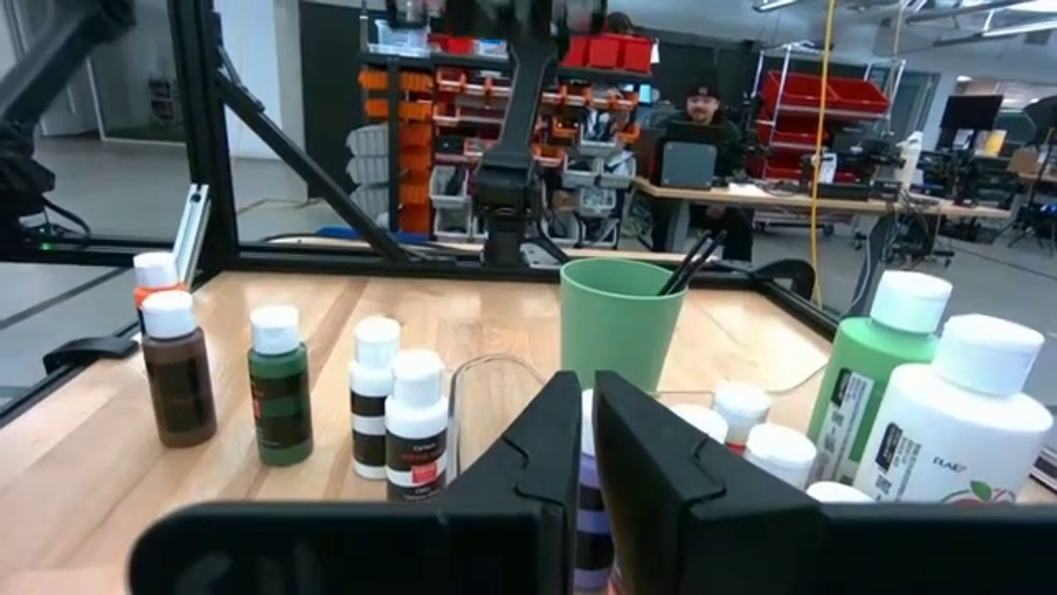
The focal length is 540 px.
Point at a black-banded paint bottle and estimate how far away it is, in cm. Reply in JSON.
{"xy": [417, 405], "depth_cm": 27.8}
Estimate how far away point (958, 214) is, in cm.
244.4
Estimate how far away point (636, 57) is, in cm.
208.4
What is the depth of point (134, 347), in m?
0.461
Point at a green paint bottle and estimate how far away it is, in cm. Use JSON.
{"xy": [276, 352], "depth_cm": 31.9}
